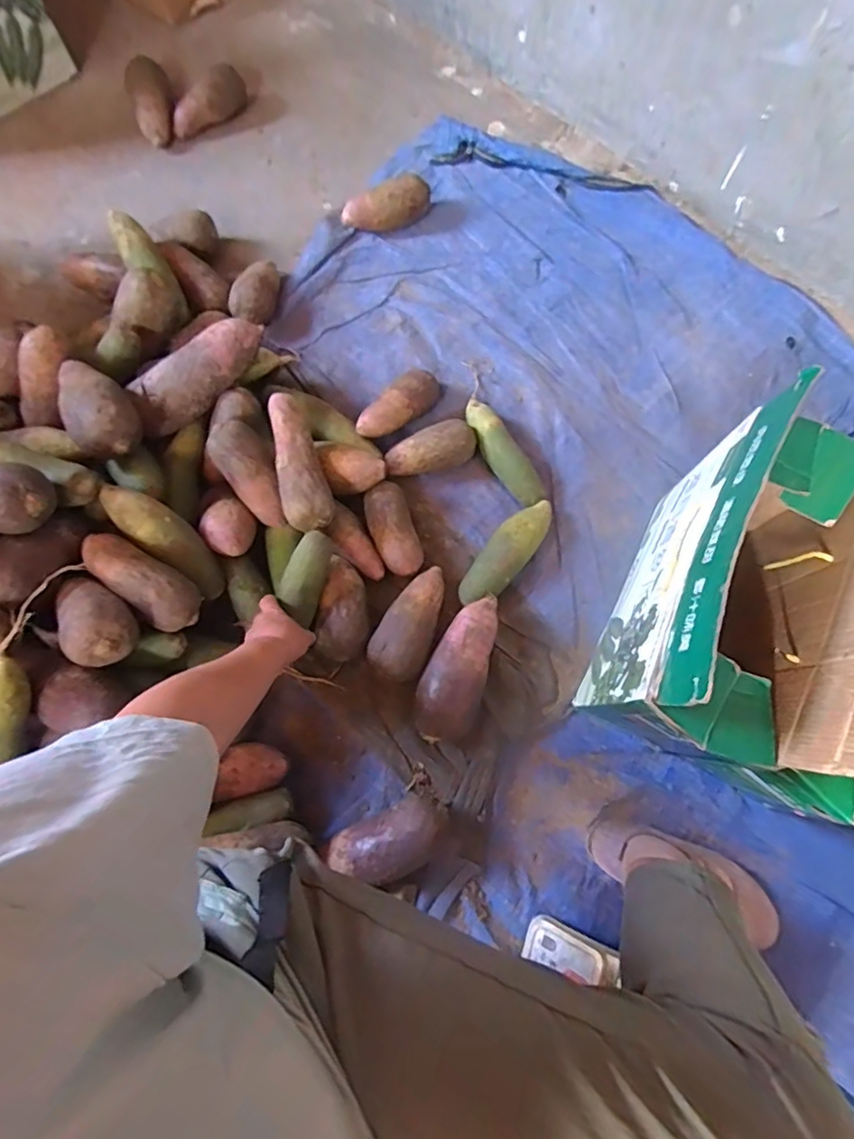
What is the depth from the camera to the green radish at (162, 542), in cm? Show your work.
Opposite edges: (101, 486), (224, 583)
Physical size across the line of sight: about 20.0 cm
Apparent size = sqrt((224 - 101)^2 + (583 - 486)^2) = 157 px
Focal length: about 550 px
Depth = focal length * physical size / apparent size = 550 * 20.0 / 157 = 70.1 cm
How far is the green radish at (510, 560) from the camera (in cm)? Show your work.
Opposite edges: (548, 501), (463, 605)
Physical size across the line of sight: about 19.7 cm
Apparent size = sqrt((548 - 463)^2 + (605 - 501)^2) = 134 px
Depth = focal length * physical size / apparent size = 550 * 19.7 / 134 = 80.9 cm
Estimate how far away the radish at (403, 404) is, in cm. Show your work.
Opposite edges: (356, 431), (437, 380)
Physical size across the line of sight: about 14.7 cm
Apparent size = sqrt((437 - 356)^2 + (431 - 380)^2) = 96 px
Depth = focal length * physical size / apparent size = 550 * 14.7 / 96 = 84.2 cm
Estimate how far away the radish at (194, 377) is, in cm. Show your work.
Opposite edges: (140, 416), (262, 330)
Physical size across the line of sight: about 20.6 cm
Apparent size = sqrt((262 - 140)^2 + (416 - 330)^2) = 149 px
Depth = focal length * physical size / apparent size = 550 * 20.6 / 149 = 76.0 cm
